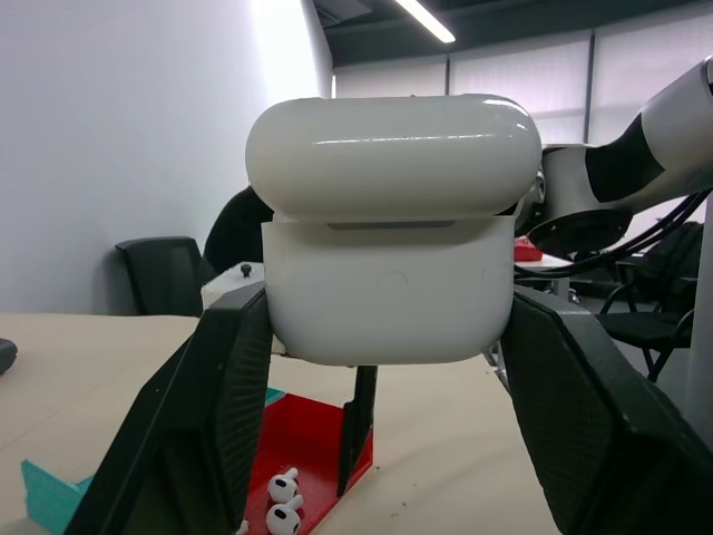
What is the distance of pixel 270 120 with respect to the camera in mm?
75

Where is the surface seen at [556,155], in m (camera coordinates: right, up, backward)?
(0.149, 0.084, -0.323)

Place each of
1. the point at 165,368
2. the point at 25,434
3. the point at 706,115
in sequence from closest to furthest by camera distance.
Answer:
the point at 165,368 → the point at 706,115 → the point at 25,434

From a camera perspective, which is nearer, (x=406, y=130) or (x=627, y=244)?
(x=406, y=130)

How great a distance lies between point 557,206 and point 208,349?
0.309 m

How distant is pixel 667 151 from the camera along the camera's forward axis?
0.275 meters

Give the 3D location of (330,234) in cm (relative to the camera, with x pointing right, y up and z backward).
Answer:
(-0.5, 0.7, -8.4)

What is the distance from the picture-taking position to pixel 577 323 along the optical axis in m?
0.073

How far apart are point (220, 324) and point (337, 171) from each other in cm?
3.3

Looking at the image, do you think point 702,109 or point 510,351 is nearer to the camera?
point 510,351

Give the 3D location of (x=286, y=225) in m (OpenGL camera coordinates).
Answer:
(-0.013, 0.008, -0.086)

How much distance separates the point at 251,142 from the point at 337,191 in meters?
0.018

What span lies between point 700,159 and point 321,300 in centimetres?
29.4

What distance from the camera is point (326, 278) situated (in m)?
0.086

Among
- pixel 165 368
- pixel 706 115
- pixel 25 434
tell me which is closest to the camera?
pixel 165 368

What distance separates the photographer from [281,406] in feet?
1.153

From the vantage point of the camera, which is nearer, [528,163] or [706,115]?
[528,163]

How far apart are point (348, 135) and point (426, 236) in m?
0.025

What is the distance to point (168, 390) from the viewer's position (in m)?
0.064

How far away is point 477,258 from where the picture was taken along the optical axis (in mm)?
83

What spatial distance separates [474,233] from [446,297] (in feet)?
0.043

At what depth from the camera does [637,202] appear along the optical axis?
30.4cm

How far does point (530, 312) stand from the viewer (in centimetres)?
8.3
